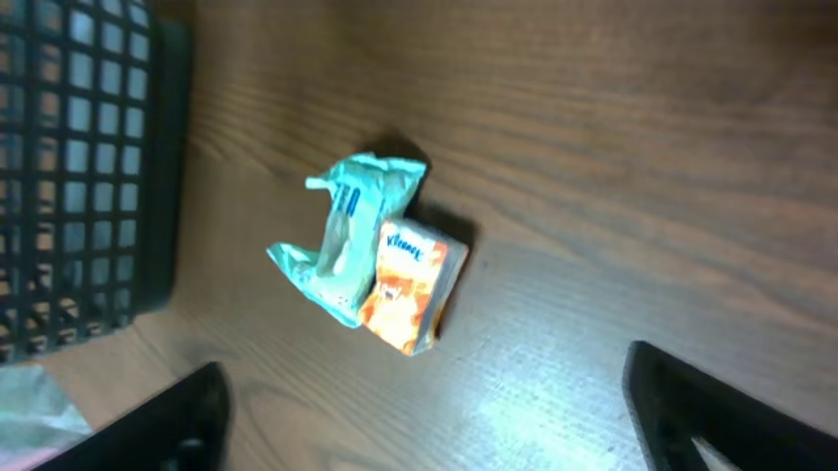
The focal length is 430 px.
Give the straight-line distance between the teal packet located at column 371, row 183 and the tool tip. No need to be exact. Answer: 19 cm
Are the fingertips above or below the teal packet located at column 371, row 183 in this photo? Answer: below
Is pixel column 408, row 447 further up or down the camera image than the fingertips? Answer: down
